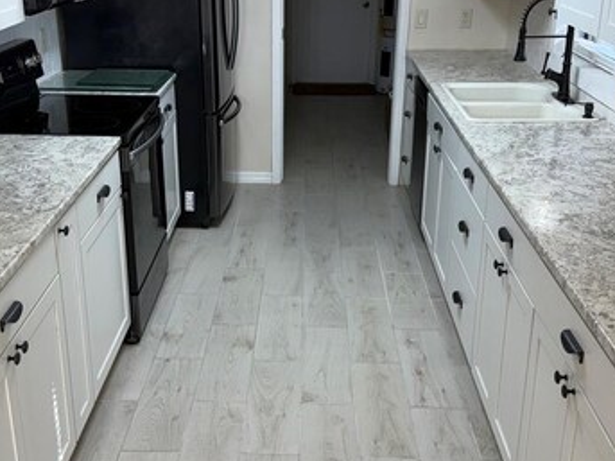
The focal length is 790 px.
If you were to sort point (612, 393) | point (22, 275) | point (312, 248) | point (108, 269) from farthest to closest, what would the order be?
point (312, 248) > point (108, 269) > point (22, 275) > point (612, 393)

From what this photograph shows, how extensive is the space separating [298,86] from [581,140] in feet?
17.4

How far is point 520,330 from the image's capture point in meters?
2.34

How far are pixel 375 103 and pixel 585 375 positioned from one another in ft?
19.8

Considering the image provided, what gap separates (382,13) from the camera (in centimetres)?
784

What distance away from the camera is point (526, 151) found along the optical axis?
2.90 m

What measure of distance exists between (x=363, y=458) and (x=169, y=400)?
78 cm

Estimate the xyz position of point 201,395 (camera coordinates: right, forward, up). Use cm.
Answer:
(-41, 305, -64)

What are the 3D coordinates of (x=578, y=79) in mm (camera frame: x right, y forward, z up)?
(1231, 3640, 686)

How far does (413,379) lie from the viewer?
3184 millimetres

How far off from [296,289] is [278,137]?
1.69 m

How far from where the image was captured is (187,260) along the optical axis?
4.20 metres

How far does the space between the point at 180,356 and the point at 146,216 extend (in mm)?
627

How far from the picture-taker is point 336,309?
373 centimetres

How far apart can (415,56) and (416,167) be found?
0.76m

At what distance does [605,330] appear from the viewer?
1.67 metres

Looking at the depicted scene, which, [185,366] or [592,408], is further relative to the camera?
[185,366]

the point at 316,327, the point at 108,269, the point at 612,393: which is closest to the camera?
the point at 612,393

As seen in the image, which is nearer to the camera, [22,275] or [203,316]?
[22,275]

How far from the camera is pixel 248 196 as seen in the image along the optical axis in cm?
520

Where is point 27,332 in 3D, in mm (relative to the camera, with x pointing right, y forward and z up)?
(-745, 2088, -272)

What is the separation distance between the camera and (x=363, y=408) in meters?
3.00

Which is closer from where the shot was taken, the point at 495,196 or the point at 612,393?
the point at 612,393
